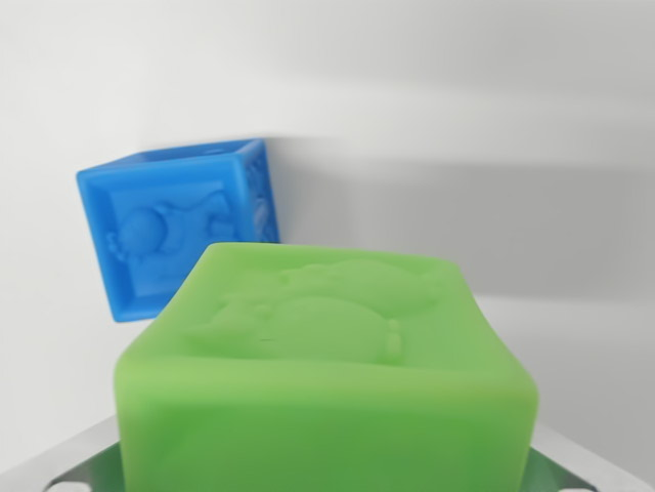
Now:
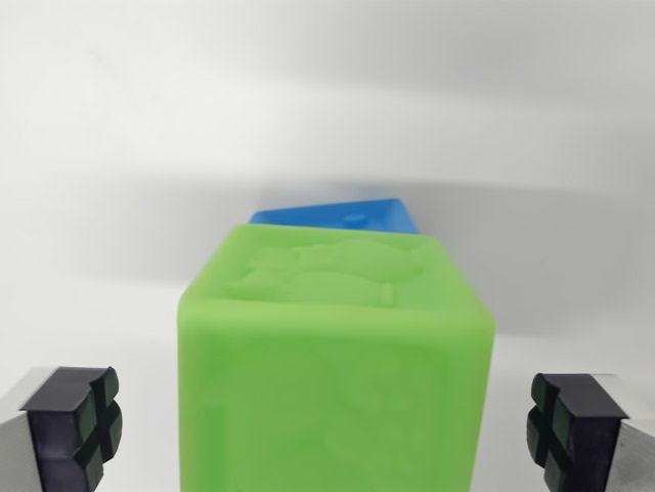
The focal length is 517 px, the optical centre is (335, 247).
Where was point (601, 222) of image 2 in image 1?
[436, 156]
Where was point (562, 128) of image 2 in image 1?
[392, 73]
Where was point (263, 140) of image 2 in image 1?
[134, 90]
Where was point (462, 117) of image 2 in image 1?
[305, 65]
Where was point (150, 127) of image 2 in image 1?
[36, 81]
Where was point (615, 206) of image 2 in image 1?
[446, 141]
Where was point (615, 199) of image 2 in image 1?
[446, 135]
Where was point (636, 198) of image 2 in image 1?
[463, 133]
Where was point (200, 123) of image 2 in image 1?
[78, 76]
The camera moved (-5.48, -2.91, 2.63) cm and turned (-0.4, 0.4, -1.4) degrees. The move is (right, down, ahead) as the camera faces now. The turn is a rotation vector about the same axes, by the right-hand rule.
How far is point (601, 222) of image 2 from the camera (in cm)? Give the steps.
In image 1: (436, 156)
Lens distortion: small
With the camera's turn undone = (436, 156) rotated by (0.4, -0.4, 1.4) degrees = (435, 155)
Shift in x = 435 − 601 = -166 px
Pixels from centre = 435 − 335 = 100 px
Depth = (focal length × move right − pixels from centre × move ahead) ÷ shift = (517 × (-5.48) − 100 × 2.63) ÷ (-166) = (-2833.16 − 263) ÷ (-166) = -3096.16 ÷ (-166) = 18.7 cm
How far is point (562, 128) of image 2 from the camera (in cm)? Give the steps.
In image 1: (392, 73)
Lens distortion: small
With the camera's turn undone = (392, 73) rotated by (0.4, -0.4, 1.4) degrees = (393, 71)
Shift in x = 393 − 562 = -169 px
Pixels from centre = 393 − 335 = 58 px
Depth = (focal length × move right − pixels from centre × move ahead) ÷ shift = (517 × (-5.48) − 58 × 2.63) ÷ (-169) = (-2833.16 − 152.54) ÷ (-169) = -2985.7 ÷ (-169) = 17.7 cm
